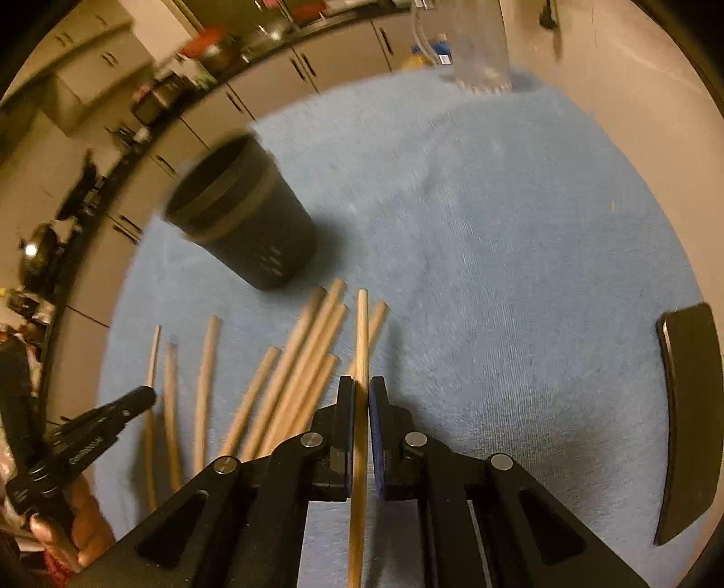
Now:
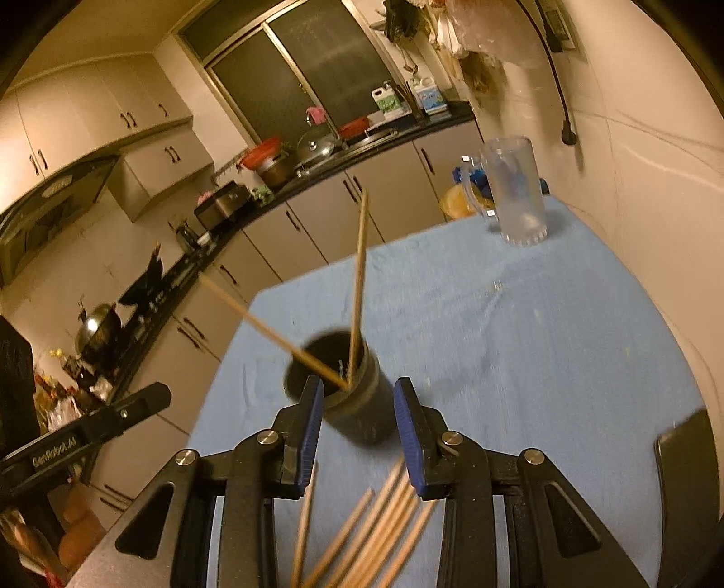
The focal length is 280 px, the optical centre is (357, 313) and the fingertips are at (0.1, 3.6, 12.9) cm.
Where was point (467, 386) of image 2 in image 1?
[403, 210]
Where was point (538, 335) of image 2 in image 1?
[496, 164]
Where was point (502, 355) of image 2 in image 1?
[449, 179]
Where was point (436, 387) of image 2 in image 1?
[362, 213]
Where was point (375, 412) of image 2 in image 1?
[274, 233]
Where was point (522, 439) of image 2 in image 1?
[478, 278]
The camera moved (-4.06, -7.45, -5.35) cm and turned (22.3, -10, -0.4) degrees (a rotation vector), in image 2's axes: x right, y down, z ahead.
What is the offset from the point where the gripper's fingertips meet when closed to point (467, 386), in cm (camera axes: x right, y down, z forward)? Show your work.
Same point in image 1: (403, 210)
Lens distortion: too large to triangulate
Estimated depth ≈ 27.1 cm
Right of the camera ≈ 11.6 cm
Down from the camera ≈ 7.7 cm
Offset = (right, down, depth) - fingertips = (11.6, 7.7, 27.1) - (0.1, 3.6, 12.9) = (11.5, 4.1, 14.2) cm
Would the fingertips close on that exact spot? no
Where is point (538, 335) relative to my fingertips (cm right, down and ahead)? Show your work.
Same point in image 1: (496, 164)
Lens distortion: too large to triangulate
Estimated depth ≈ 26.5 cm
Right of the camera ≈ 20.3 cm
Down from the camera ≈ 2.5 cm
Offset = (right, down, depth) - fingertips = (20.3, 2.5, 26.5) - (0.1, 3.6, 12.9) = (20.2, -1.1, 13.6) cm
Would the fingertips close on that exact spot? no
